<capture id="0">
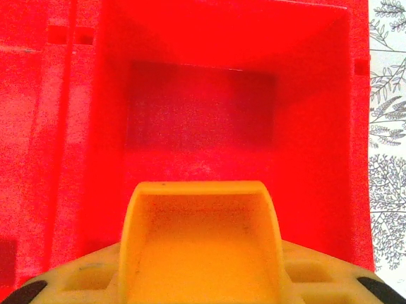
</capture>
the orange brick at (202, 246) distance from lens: 7 cm
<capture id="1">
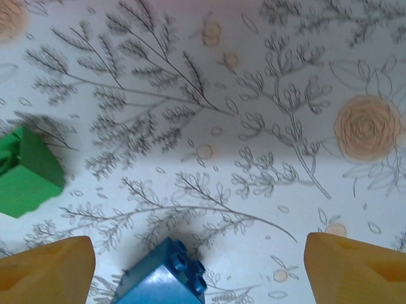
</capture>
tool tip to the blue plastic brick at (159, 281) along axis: 2 cm
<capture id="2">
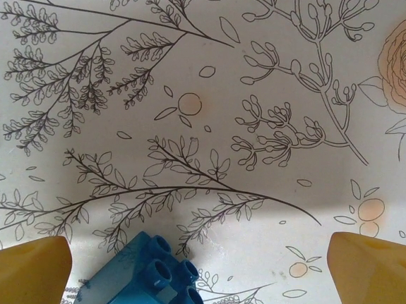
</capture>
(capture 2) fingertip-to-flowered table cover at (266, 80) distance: 7 cm
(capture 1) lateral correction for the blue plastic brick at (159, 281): Left
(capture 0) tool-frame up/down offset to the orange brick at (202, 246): Up 2 cm
